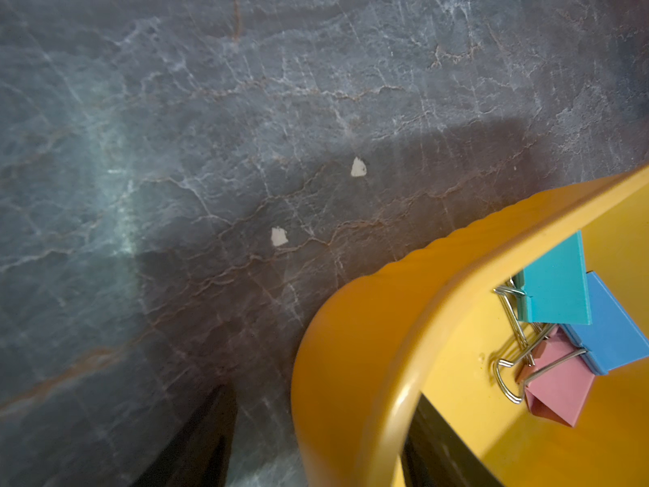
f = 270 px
To bring the tool in line with the blue clip at pixel (616, 343), nudge it right.
Along the gripper's pointing direction, the blue clip at pixel (616, 343) lies ahead of the fingertips by 0.062 m.
